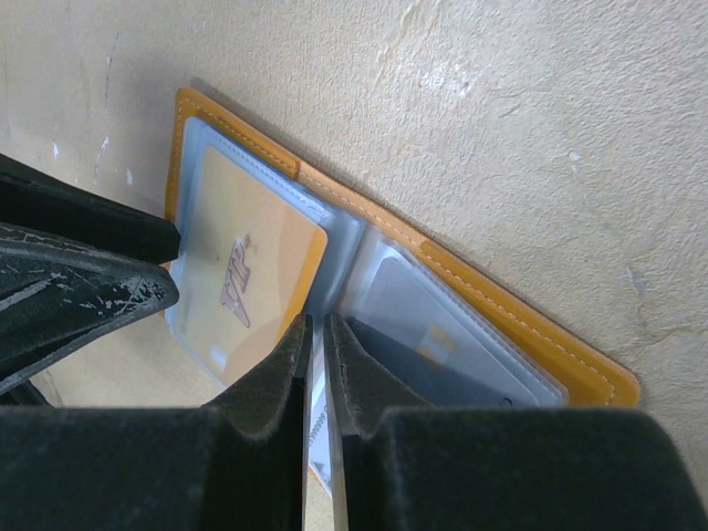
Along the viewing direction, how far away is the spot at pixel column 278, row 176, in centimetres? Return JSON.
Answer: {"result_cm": 14.4}
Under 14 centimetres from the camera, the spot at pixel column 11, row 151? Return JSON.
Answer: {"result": false}
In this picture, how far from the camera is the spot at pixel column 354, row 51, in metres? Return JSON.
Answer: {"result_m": 0.124}
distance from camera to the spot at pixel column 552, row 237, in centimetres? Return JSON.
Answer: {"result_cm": 10.8}
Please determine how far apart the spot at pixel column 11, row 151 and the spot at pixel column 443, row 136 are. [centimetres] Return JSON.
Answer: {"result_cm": 28.0}
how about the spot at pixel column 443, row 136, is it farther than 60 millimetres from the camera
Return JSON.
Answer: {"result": true}
